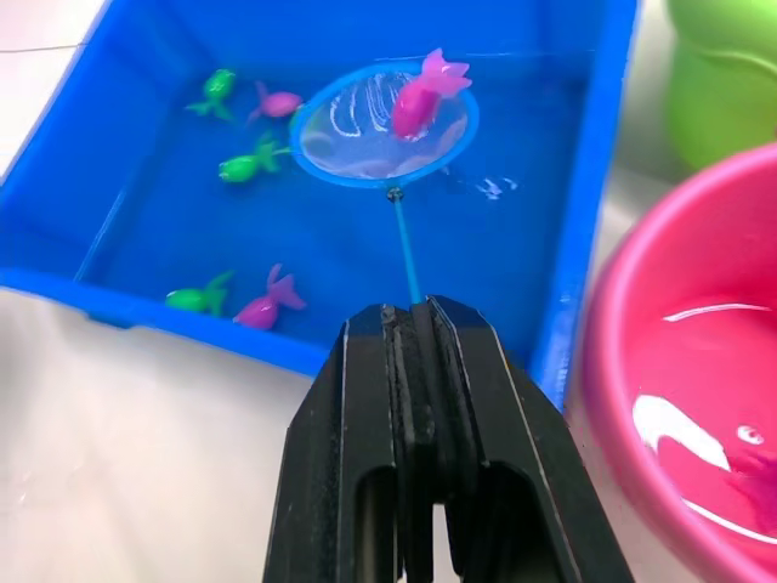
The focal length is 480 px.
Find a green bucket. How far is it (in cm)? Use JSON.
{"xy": [735, 24], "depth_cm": 15.4}
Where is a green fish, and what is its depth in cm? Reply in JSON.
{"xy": [220, 85], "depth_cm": 30.4}
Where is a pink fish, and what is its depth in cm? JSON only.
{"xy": [441, 79], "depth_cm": 19.6}
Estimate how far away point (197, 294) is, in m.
0.24
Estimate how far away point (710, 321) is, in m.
0.18
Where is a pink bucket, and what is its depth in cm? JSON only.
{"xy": [681, 349], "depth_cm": 17.8}
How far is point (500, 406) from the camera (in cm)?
6.2
